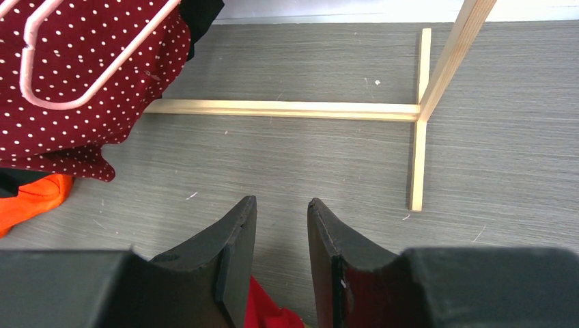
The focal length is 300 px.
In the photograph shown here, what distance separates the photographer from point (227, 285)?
0.243 ft

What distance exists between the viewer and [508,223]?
385mm

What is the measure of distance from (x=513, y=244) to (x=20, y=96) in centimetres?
56.9

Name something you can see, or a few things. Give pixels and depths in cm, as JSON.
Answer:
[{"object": "wooden rack", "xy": [287, 108], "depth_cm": 45.0}]

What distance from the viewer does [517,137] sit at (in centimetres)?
40.1

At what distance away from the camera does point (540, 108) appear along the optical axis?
0.401 m

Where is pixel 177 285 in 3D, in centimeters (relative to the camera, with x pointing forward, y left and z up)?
(4.7, 1.8, -1.9)

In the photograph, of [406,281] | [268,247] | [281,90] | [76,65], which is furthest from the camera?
[281,90]

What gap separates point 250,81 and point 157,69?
8.20 inches

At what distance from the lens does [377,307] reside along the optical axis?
4.7 cm

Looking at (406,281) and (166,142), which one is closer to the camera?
(406,281)

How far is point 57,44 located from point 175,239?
1.093 feet

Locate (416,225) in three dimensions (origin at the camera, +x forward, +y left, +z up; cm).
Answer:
(41.2, -18.3, -8.1)

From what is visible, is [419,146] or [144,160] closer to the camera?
[419,146]

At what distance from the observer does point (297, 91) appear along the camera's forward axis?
0.496m

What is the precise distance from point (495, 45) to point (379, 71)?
0.168 m

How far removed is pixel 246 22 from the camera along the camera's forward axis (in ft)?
1.802

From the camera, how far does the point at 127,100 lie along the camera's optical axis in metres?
0.324
